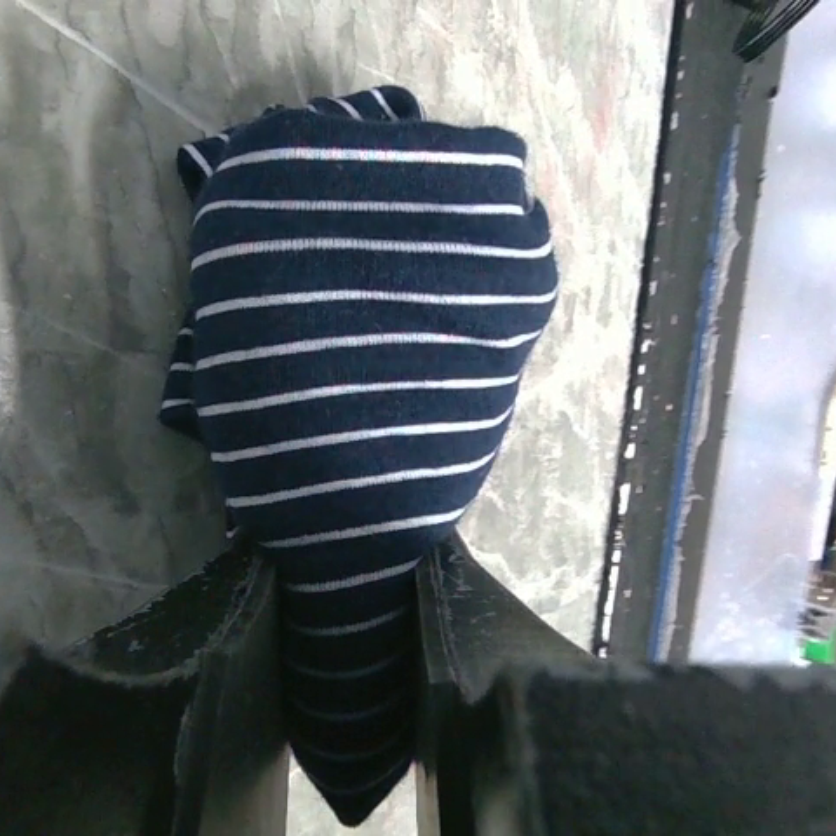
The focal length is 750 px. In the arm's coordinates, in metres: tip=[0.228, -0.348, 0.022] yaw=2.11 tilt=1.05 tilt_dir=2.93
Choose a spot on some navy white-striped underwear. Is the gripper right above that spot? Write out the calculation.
Navy white-striped underwear: pixel (377, 279)
Where the gripper would land: (305, 494)
Gap right in the image ≈ -0.032 m (as if seen from straight overhead; perspective puts the point's pixel right of the landing spot)
Gap up in the image ≈ 0.046 m
Image right, in the arm's axes = (cos(yaw), sin(yaw)) = (cos(2.11), sin(2.11)) = (-0.513, 0.858)
Image up, in the arm's axes = (-sin(yaw), cos(yaw)) = (-0.858, -0.513)
Move = gap right * image right + gap up * image up = -0.032 * (-0.513, 0.858) + 0.046 * (-0.858, -0.513) = (-0.023, -0.051) m
Target = tip + move = (0.228, -0.348) + (-0.023, -0.051) = (0.205, -0.399) m
Length of the move = sqrt((-0.023)^2 + (-0.051)^2) = 0.056 m
Lined up (within 0.02 m)? 0.056 >= 0.02, so no
